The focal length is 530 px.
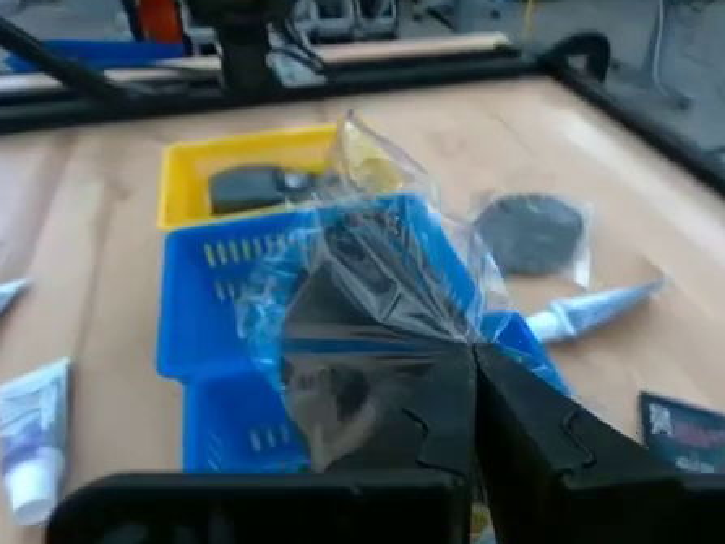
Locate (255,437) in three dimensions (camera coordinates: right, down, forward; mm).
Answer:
(-49, 77, 250)

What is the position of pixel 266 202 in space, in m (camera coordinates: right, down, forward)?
(-0.065, -0.048, 0.372)

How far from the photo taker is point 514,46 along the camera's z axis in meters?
0.670

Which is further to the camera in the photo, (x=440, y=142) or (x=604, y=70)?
(x=604, y=70)

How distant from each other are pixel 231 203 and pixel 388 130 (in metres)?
0.219

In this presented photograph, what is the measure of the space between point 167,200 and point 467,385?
0.985 ft

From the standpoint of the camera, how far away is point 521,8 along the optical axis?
3.874 meters

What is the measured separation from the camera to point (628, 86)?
2.754 meters

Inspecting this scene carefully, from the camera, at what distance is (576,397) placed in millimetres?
269

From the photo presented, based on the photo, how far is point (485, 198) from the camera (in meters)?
0.426

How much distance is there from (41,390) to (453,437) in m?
0.289

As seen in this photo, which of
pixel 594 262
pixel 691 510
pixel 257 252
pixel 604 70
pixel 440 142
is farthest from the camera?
pixel 604 70

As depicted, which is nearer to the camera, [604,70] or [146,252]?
[146,252]

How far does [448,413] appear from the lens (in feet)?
0.234

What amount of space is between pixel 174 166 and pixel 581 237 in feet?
0.978

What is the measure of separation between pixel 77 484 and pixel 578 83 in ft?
1.971

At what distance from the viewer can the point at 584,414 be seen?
69 millimetres

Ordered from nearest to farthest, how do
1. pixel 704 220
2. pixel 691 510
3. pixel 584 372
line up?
pixel 691 510 → pixel 584 372 → pixel 704 220

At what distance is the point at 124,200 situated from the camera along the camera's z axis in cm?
44.8

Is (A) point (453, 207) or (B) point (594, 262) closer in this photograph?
(B) point (594, 262)

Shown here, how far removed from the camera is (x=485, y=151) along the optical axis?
1.613 ft

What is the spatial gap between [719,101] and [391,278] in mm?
3227

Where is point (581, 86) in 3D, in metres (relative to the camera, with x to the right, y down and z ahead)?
(0.254, -0.215, 0.584)
